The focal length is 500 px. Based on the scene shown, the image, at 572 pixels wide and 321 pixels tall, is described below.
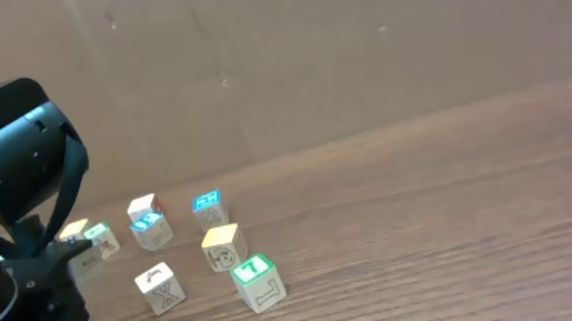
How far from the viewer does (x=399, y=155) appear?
0.54 metres

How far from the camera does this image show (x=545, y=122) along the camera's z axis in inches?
19.74

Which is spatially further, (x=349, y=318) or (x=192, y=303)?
(x=192, y=303)

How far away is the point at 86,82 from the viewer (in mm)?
623

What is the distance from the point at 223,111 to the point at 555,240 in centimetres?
39.3

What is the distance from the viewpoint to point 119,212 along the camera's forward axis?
659 millimetres

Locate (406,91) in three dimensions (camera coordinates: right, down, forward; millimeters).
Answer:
(136, -78, 591)

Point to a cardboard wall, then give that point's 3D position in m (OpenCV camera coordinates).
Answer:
(372, 20), at (0.092, -0.149, 0.561)

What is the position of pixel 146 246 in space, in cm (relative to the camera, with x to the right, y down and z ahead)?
(-15.3, 9.5, 53.2)

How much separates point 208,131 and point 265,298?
305mm

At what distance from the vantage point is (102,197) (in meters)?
0.70

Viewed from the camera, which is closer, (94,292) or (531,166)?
(531,166)

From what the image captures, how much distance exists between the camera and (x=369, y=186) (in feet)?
1.64

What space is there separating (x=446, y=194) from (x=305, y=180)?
0.541ft

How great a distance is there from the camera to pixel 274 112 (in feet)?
2.02

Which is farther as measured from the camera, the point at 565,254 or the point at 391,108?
the point at 391,108

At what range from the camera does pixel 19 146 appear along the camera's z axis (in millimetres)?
254

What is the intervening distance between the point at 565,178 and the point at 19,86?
399mm
